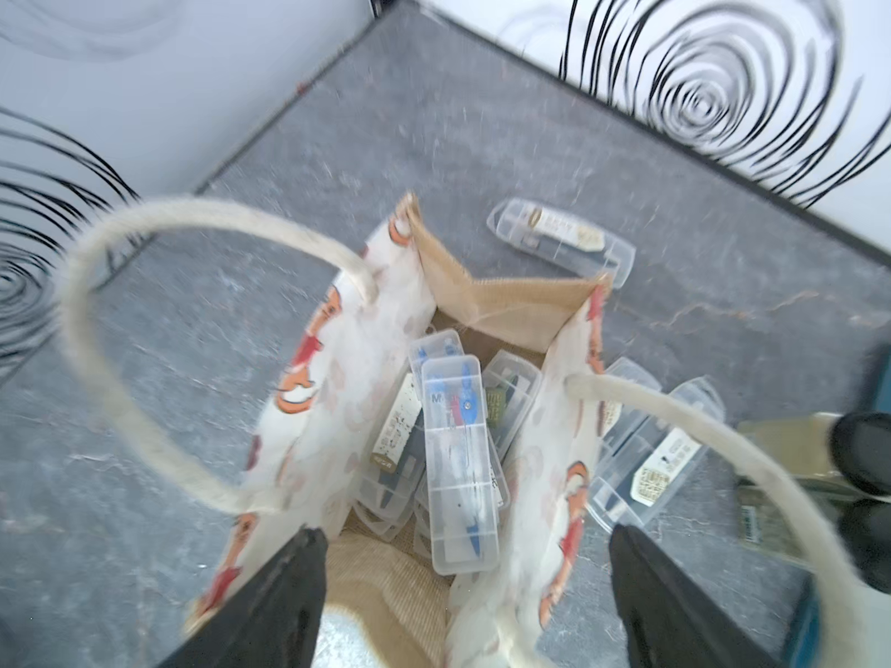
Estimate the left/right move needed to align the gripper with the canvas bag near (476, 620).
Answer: 0.004 m to the right
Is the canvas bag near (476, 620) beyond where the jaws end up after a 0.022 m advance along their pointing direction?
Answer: yes
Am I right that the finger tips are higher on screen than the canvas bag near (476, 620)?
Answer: yes
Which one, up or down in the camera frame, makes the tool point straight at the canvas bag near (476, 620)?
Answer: down
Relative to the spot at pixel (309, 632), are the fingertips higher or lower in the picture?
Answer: higher
